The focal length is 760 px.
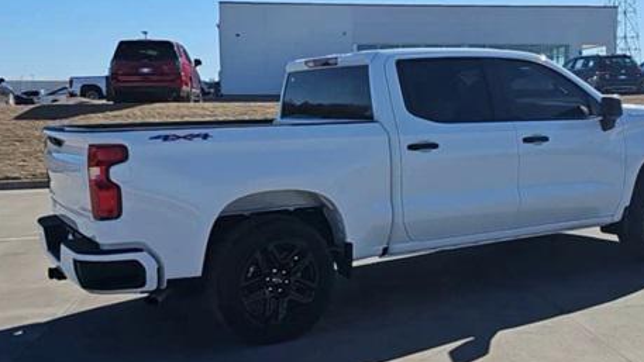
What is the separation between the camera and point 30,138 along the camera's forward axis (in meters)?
16.5

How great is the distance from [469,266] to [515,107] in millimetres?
1656

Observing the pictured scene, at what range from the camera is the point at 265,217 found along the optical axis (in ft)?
16.3

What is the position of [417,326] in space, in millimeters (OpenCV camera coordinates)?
(671, 1017, 5279)

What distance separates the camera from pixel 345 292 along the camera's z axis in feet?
20.5

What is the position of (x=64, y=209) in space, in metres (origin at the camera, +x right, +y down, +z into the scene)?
(-1.70, 0.19, 5.13)

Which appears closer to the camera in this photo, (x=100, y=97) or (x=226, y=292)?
(x=226, y=292)

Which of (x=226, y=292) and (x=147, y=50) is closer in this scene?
(x=226, y=292)

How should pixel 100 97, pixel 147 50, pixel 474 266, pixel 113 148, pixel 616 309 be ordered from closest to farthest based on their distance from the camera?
pixel 113 148
pixel 616 309
pixel 474 266
pixel 147 50
pixel 100 97

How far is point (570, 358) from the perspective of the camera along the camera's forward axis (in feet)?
14.8

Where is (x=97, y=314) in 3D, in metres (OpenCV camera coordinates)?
(-1.68, 1.01, 5.83)

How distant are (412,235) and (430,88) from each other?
113cm

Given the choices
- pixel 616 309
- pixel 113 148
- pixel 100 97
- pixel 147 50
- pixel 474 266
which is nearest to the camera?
pixel 113 148

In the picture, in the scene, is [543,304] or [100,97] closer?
[543,304]

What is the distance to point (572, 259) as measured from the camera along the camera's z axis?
6996mm

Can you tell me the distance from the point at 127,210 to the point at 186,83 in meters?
16.5

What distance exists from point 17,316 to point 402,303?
2890mm

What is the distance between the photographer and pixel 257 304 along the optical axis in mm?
4910

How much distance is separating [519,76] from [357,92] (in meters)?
1.39

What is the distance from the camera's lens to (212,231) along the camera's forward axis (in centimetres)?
489

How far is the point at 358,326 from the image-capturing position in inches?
210

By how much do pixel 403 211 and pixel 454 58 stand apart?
136cm

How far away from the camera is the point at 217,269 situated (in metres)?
4.75
